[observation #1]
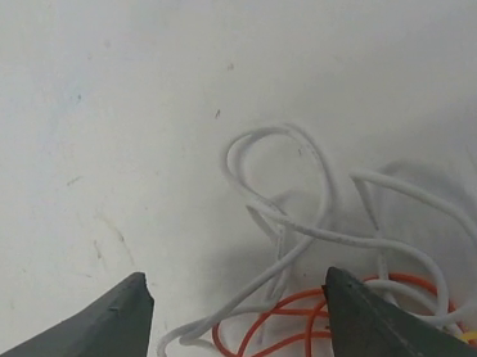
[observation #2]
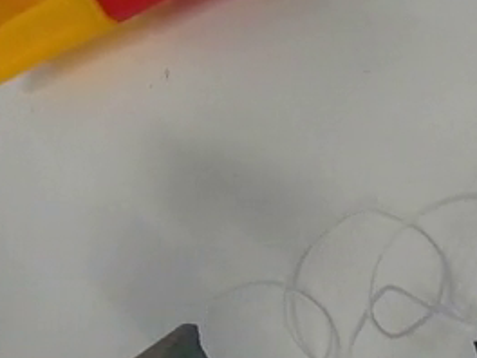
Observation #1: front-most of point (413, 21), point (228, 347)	Point (413, 21).
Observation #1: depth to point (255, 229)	173 mm.
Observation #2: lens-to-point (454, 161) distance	273 mm.
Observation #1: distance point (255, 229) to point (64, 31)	134 mm.
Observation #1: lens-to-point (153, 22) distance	202 mm.
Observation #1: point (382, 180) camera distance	148 mm.
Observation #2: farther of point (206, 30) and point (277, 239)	Point (206, 30).
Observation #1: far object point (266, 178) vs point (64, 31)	Point (64, 31).
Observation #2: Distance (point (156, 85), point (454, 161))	198 mm.
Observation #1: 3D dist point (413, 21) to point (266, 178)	65 mm.
